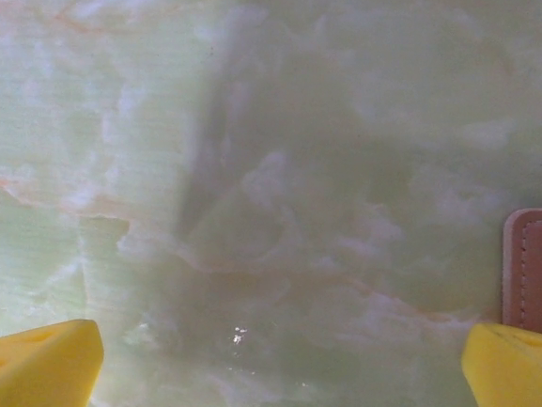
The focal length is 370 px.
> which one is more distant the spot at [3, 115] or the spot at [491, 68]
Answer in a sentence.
I think the spot at [3, 115].
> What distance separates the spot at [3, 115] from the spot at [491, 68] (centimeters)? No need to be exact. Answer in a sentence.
My estimate is 13 cm.
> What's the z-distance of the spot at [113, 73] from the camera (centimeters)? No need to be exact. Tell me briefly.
10 cm.
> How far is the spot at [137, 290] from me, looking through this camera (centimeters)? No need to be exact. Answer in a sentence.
The depth is 11 cm.
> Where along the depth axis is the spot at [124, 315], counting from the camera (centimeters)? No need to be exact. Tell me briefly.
Estimated at 11 cm.
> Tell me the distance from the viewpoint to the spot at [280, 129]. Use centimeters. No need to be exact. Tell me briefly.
Approximately 10 cm.
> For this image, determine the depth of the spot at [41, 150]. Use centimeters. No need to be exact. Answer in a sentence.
I'd say 11 cm.
